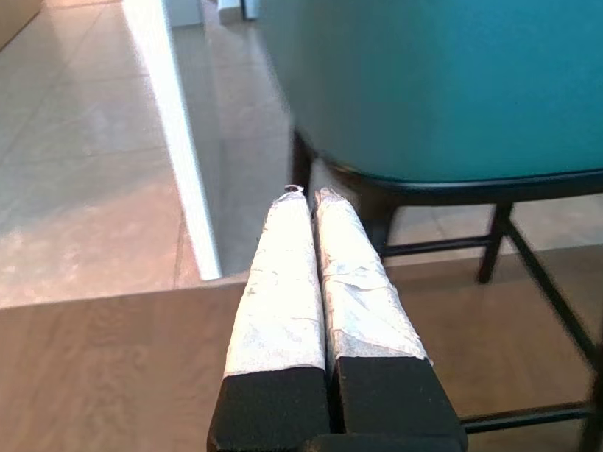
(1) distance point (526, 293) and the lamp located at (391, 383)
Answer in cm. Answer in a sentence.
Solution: No lamp in view, so I can't say.
